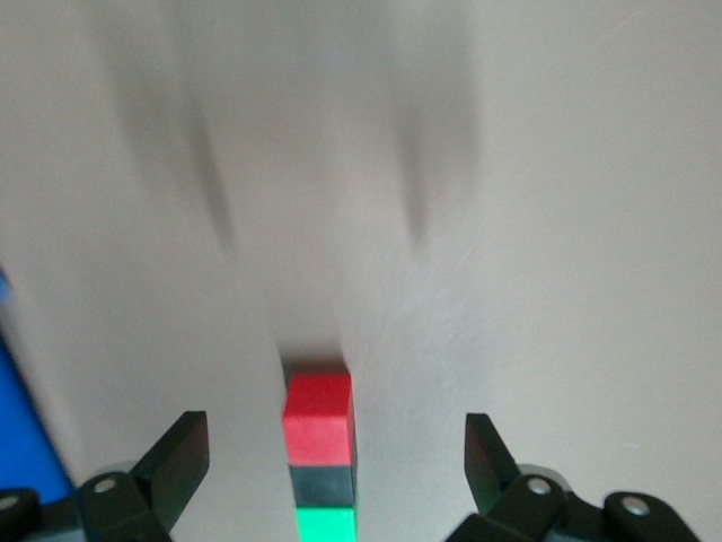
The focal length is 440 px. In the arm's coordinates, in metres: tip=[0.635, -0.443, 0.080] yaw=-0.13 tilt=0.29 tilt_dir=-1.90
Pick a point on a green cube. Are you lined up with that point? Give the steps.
Green cube: pixel (319, 524)
Where the gripper would land: (353, 334)
Gap right in the image: about -0.018 m
Gap up in the image: about -0.090 m
Image right, in the arm's axes = (cos(yaw), sin(yaw)) = (cos(-0.13), sin(-0.13)) = (0.992, -0.130)
Image up, in the arm's axes = (-sin(yaw), cos(yaw)) = (0.130, 0.992)
Move = gap right * image right + gap up * image up = -0.018 * (0.992, -0.130) + (-0.090) * (0.130, 0.992) = (-0.030, -0.087) m
New position = tip + move = (0.635, -0.443) + (-0.030, -0.087) = (0.605, -0.530) m
Distance to move = sqrt((-0.030)^2 + (-0.087)^2) = 0.092 m
Lined up (within 0.02 m)? 0.092 >= 0.02, so no
